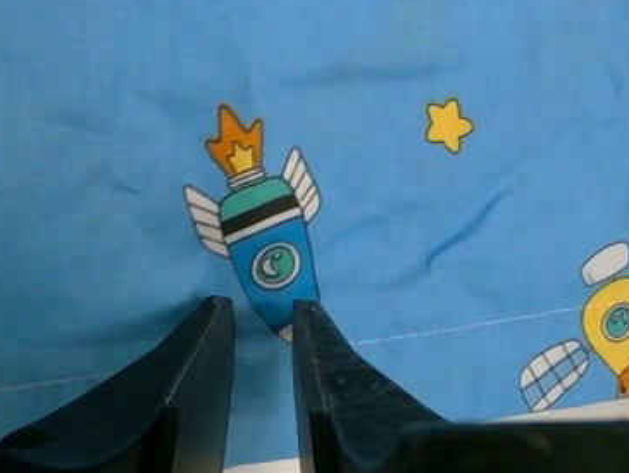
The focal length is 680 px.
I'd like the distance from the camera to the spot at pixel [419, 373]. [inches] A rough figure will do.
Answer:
~7 inches
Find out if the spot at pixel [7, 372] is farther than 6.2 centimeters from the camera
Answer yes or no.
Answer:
Yes
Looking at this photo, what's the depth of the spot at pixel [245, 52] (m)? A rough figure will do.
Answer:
~0.14 meters
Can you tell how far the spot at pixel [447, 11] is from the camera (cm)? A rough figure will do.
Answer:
~16 centimeters
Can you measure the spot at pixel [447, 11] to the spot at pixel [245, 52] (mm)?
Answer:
~49 millimeters
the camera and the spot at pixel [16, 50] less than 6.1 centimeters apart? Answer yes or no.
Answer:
No
